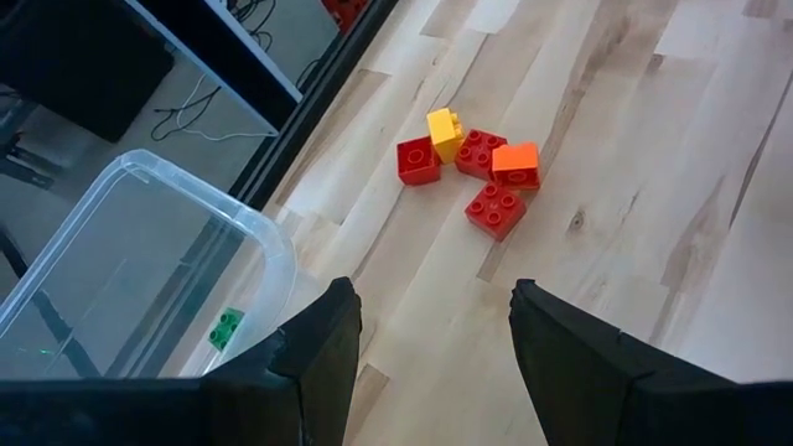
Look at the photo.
In a per-half count of items, which half's total, right or left, does the orange block seen at column 516, row 159 add to?
A) right
B) left

A

Is the claim 'the orange block seen at column 516, row 159 is not on the right side of the photo' correct?
A) yes
B) no

B

If the gripper ignored the item closer to the image's bottom edge, which of the yellow block seen at column 447, row 135 or the red block seen at column 497, row 208 would it pick?
A) the yellow block
B) the red block

A

